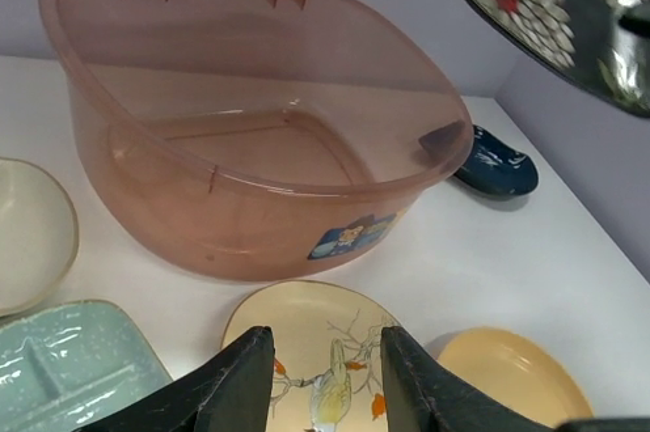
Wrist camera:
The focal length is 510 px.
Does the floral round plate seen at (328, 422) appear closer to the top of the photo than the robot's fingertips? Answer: No.
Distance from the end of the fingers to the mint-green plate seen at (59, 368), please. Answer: 31.4 cm from the fingertips.
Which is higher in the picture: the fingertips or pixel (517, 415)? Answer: In the picture, the fingertips appear higher than pixel (517, 415).
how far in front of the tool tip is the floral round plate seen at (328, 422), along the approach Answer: 10.2 cm from the fingertips.
